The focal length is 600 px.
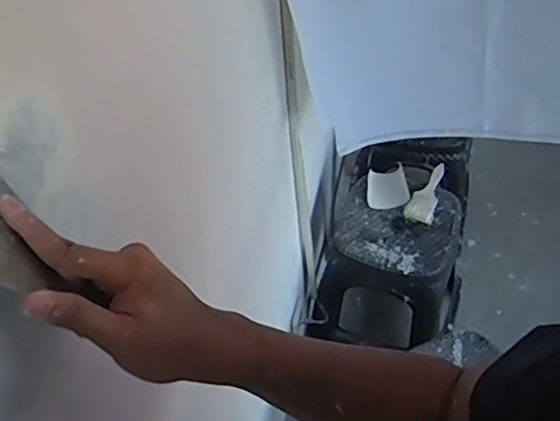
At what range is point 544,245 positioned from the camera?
1.957 meters

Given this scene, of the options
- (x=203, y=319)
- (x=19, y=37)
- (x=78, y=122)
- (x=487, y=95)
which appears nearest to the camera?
(x=19, y=37)

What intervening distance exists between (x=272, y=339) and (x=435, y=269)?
3.336 ft

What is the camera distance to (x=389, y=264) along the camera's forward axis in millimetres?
1371

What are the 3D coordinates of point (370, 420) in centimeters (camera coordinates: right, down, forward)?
(6.7, 15.6, 44.2)

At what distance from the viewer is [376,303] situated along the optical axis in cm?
188.7

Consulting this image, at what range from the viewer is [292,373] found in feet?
1.334

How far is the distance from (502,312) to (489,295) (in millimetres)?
68

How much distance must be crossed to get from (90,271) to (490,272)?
1.742m

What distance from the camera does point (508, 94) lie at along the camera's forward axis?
0.963 metres

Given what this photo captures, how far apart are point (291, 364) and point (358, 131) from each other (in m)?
0.735

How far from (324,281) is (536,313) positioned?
0.734m

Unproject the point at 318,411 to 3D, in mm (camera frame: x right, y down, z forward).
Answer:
(28, 145, 432)

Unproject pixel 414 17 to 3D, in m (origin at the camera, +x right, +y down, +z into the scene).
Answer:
(0.191, -0.274, 0.848)

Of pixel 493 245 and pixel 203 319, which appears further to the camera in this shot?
pixel 493 245

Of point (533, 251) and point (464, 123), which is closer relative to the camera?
point (464, 123)

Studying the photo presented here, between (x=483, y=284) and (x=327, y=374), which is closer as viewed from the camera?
(x=327, y=374)

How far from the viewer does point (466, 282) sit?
1.865 m

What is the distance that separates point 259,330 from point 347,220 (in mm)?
1061

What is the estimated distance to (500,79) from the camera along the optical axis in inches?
36.98

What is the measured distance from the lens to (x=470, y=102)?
0.999 m

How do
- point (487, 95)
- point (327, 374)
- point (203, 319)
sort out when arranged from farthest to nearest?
point (487, 95)
point (327, 374)
point (203, 319)

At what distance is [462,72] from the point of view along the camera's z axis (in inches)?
37.03
